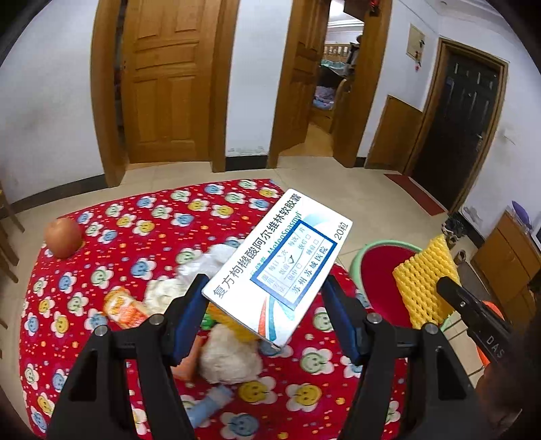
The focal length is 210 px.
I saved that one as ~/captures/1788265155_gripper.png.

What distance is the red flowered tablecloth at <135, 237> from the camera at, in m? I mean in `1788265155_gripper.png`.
0.29
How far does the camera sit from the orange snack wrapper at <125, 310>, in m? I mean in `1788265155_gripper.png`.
0.18
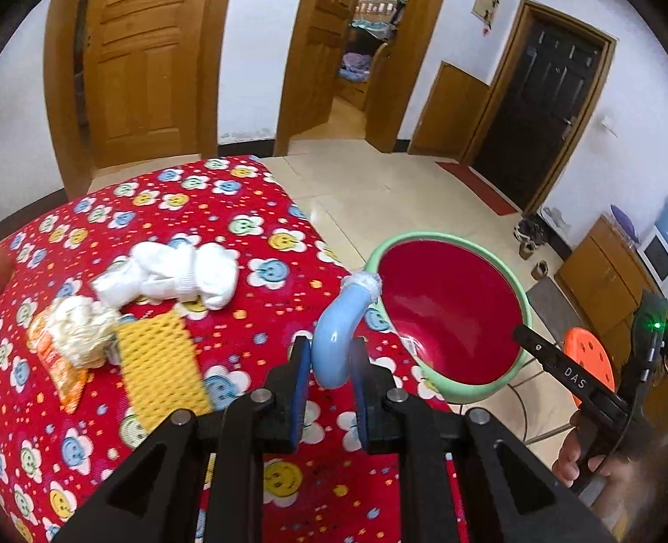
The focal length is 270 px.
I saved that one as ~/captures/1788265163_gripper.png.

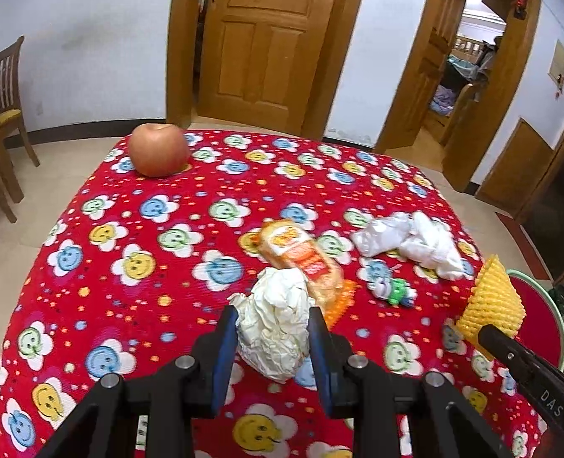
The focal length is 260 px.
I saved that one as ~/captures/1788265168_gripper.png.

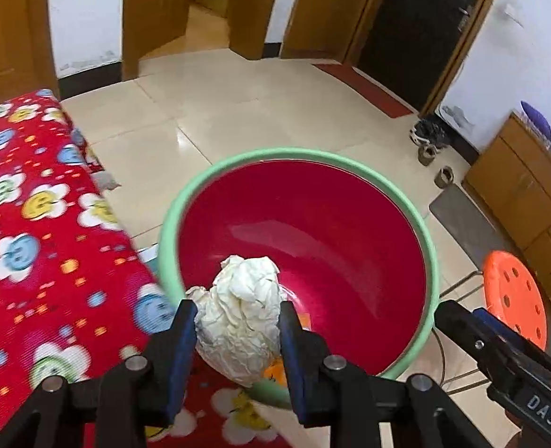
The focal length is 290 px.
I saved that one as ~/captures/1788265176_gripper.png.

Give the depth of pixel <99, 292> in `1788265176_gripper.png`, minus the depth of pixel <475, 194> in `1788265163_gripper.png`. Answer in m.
-1.73
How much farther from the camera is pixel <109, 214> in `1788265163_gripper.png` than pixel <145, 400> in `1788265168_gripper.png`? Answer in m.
0.19
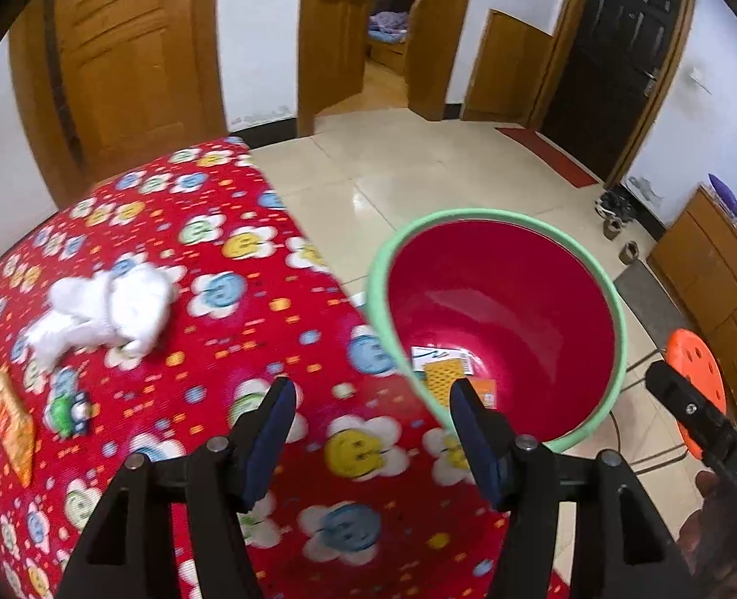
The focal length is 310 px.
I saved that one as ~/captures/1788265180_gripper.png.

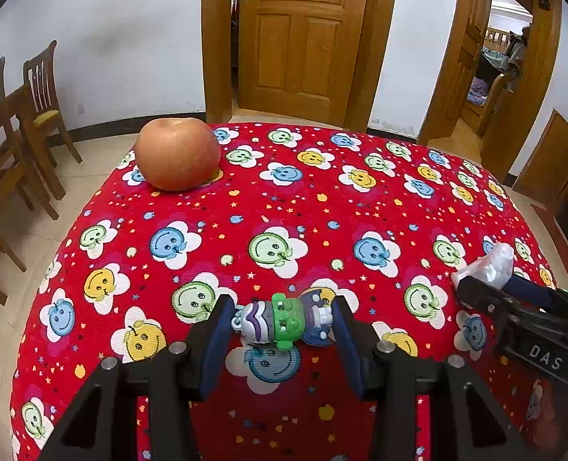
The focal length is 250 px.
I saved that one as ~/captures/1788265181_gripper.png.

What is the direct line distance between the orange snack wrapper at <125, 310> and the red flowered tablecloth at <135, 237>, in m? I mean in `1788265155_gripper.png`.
0.14
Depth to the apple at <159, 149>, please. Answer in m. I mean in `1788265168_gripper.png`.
0.26
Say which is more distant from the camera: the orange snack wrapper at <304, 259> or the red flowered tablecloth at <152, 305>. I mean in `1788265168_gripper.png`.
orange snack wrapper
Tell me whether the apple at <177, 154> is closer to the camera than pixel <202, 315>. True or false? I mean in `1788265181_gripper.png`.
false
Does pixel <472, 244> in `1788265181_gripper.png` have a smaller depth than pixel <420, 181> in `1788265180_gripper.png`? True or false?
true
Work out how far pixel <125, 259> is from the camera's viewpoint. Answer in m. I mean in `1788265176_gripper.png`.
0.16
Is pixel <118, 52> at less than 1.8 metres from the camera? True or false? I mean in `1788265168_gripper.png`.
true
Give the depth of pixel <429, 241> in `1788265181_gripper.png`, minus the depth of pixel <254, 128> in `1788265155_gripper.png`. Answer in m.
-1.25
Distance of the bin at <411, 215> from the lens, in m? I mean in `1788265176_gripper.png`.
0.27
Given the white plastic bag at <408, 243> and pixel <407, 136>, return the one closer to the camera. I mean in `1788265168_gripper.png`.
white plastic bag at <408, 243>
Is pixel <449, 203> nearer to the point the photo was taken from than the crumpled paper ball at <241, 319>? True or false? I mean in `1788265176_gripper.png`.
false
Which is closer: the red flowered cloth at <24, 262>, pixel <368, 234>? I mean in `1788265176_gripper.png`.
red flowered cloth at <24, 262>
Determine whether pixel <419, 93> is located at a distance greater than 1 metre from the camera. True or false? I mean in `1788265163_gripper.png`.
true
